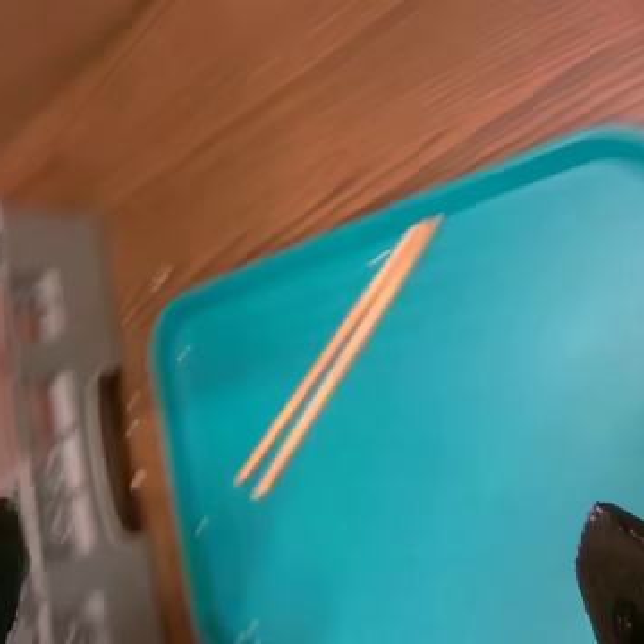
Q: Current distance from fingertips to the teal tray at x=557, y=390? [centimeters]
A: Close to 26.9 centimeters.
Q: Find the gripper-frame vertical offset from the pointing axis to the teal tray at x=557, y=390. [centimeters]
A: You'd move 9.9 centimeters down.
